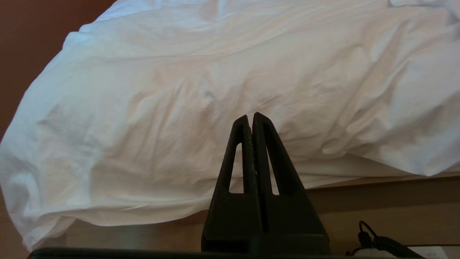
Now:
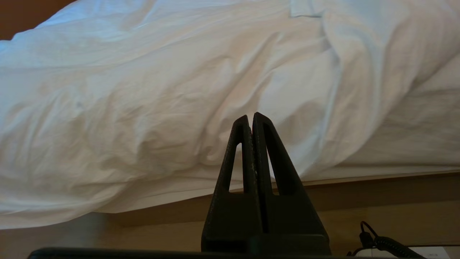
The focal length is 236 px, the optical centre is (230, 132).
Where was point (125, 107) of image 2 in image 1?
[260, 97]
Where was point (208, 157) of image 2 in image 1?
[323, 151]
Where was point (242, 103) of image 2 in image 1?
[377, 93]
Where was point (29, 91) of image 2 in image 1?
[145, 81]
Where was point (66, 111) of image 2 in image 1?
[193, 100]
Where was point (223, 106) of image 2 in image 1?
[358, 96]
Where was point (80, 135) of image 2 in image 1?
[207, 127]
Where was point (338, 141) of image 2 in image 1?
out of view
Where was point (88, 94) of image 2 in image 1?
[216, 82]
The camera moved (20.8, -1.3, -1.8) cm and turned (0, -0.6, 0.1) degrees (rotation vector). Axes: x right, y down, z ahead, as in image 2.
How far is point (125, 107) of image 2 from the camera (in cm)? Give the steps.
In image 1: (260, 97)
Lens distortion: small
With the camera's turn undone = (260, 97) rotated by (0, 0.6, -0.1) degrees = (262, 97)
Disparity in x = 262 - 125 = 137 px
Pixels from centre = 262 - 230 = 32 px
Depth = (focal length × move right - pixels from centre × move ahead) / disparity = (236 × 20.8 - 32 × (-1.8)) / 137 = (4908.8 - (-57.6)) / 137 = 4966.4 / 137 = 36.3 cm
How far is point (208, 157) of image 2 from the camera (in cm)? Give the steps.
In image 1: (323, 151)
Lens distortion: small
With the camera's turn undone = (323, 151) rotated by (0, 0.6, -0.1) degrees = (326, 151)
Disparity in x = 326 - 208 = 118 px
Pixels from centre = 326 - 230 = 96 px
Depth = (focal length × move right - pixels from centre × move ahead) / disparity = (236 × 20.8 - 96 × (-1.8)) / 118 = (4908.8 - (-172.8)) / 118 = 5081.6 / 118 = 43.1 cm
